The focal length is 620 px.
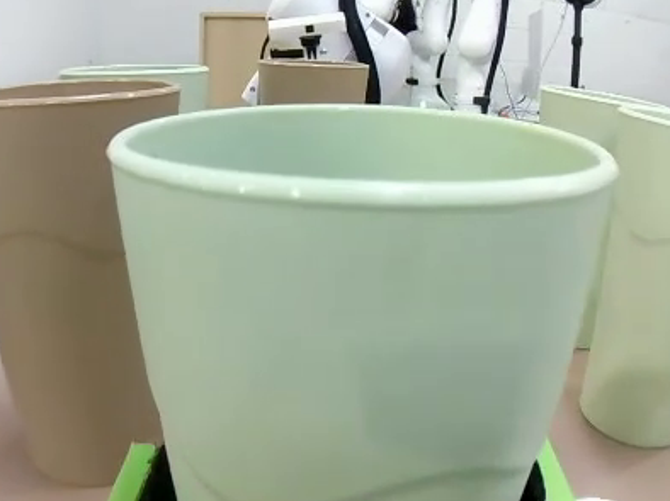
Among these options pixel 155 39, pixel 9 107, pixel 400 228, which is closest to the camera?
pixel 400 228

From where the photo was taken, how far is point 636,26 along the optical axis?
3311mm

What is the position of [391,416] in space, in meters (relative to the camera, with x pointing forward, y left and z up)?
(0.070, -0.007, -0.019)

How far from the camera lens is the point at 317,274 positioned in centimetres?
6.2

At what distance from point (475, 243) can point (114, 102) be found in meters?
0.159

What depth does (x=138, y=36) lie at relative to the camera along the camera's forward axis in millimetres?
3255

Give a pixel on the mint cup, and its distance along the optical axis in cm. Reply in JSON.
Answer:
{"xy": [359, 355], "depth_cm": 6.6}

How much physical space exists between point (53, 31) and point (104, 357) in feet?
9.203

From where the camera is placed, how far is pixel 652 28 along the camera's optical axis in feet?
10.888

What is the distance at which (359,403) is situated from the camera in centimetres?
6.9

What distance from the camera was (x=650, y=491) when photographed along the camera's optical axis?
0.248m

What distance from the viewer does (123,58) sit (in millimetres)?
3278

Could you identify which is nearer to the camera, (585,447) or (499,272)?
(499,272)

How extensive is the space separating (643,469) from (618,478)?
19mm

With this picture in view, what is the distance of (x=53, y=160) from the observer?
183mm

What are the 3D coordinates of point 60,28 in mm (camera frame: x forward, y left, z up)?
(2597, 1281, 1072)

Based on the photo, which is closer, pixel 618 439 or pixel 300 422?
pixel 300 422

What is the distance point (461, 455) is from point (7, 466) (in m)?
0.243
